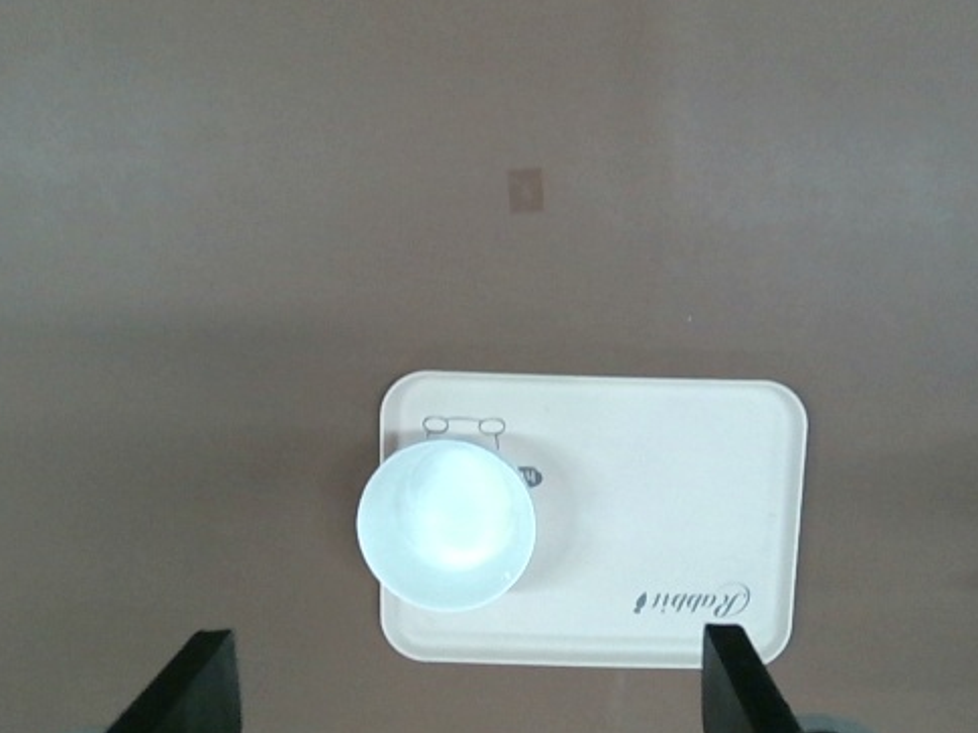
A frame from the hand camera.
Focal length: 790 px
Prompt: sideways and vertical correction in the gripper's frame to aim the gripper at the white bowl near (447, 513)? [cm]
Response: left: 4.5 centimeters; down: 9.3 centimeters

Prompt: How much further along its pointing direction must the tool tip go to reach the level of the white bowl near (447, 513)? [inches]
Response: around 15.4 inches

